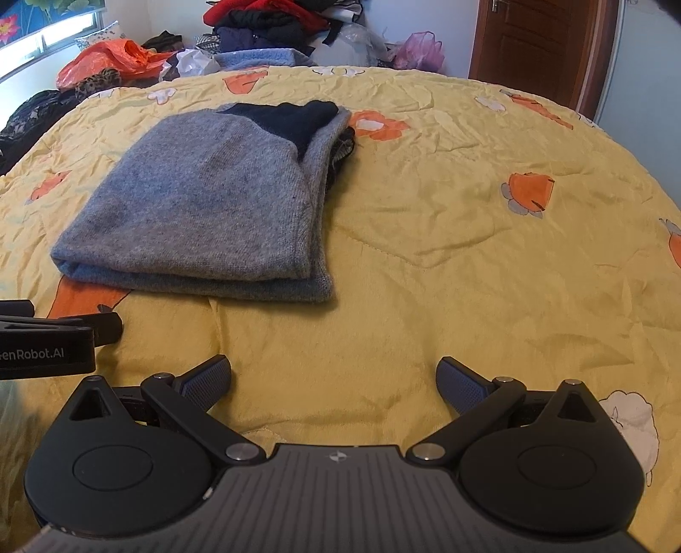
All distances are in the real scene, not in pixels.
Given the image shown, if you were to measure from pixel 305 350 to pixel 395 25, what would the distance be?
7.731 feet

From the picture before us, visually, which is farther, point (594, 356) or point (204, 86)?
point (204, 86)

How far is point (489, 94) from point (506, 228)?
46.8 centimetres

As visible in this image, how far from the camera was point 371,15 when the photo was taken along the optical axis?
62.09 inches

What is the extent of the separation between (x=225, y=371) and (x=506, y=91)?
743mm

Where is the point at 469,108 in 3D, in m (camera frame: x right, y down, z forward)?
(0.206, -0.275, 0.407)

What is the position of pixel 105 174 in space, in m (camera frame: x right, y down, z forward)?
(-0.270, -0.129, 0.281)

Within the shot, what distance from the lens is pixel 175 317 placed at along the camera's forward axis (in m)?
0.163

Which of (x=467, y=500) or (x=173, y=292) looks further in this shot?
(x=173, y=292)

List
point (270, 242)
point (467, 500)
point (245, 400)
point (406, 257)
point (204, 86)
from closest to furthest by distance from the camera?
point (467, 500) < point (245, 400) < point (270, 242) < point (406, 257) < point (204, 86)

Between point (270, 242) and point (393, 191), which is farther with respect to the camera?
point (393, 191)

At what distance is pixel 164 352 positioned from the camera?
5.83 inches

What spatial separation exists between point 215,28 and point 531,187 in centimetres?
190.1

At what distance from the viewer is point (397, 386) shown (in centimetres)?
13.9

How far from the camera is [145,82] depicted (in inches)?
27.06

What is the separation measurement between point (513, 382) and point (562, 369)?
0.289 feet

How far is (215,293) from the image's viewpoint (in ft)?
0.548

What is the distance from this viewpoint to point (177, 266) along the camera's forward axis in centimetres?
16.0

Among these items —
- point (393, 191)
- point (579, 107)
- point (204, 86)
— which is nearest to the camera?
point (393, 191)

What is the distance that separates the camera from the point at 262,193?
0.617 feet

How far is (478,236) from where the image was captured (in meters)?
0.206

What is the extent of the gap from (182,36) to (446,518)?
3.068 meters

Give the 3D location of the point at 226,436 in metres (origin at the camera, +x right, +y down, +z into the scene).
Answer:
(-0.024, 0.033, 0.061)
